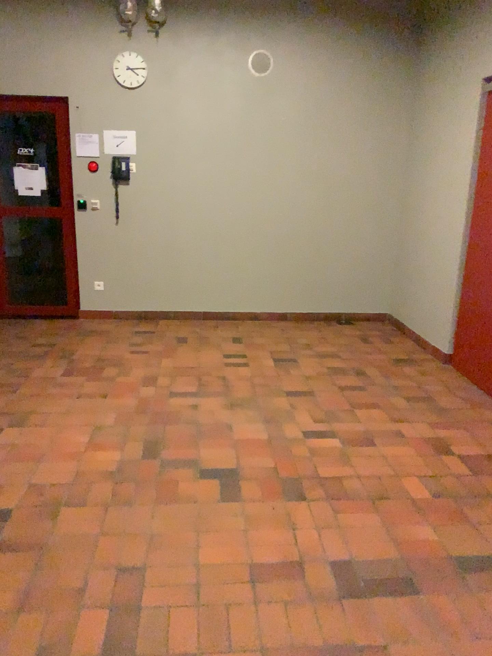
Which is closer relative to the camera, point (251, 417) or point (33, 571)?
point (33, 571)

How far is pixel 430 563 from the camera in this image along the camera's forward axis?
2.15 meters

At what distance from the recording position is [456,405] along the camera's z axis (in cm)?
369

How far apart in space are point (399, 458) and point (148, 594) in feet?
5.13

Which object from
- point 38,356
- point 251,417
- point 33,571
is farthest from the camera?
point 38,356

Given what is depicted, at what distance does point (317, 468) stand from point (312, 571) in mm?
768

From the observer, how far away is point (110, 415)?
3.36 metres

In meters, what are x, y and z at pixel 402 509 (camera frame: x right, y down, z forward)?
(0.72, 0.87, 2.49)

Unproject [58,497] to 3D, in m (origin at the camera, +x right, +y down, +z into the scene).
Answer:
(-0.86, 0.81, 2.52)

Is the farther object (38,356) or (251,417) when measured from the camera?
(38,356)

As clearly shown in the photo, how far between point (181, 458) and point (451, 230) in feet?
9.43

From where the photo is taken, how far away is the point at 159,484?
2648mm

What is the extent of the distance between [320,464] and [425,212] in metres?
2.98

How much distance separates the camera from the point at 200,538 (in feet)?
7.45

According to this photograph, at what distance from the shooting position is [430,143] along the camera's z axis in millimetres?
4887

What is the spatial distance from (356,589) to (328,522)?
40cm

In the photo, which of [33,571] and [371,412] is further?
[371,412]

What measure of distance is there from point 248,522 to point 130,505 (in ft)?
1.79

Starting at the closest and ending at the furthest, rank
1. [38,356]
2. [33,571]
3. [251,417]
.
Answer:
[33,571], [251,417], [38,356]

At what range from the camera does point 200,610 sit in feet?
6.21

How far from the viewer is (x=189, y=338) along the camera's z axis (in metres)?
4.95

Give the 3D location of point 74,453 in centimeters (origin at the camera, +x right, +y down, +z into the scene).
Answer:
(-91, 71, 290)

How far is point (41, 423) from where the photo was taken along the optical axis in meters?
3.23
